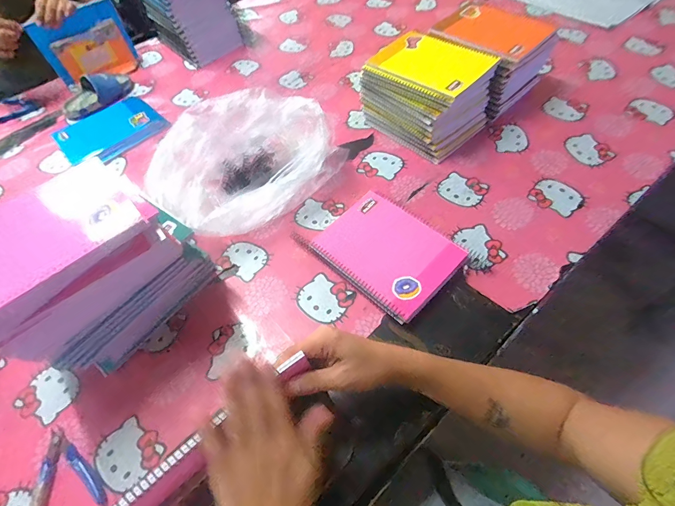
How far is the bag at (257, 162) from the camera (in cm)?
63.7
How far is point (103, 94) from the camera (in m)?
0.857
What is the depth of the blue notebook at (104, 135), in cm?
80.9
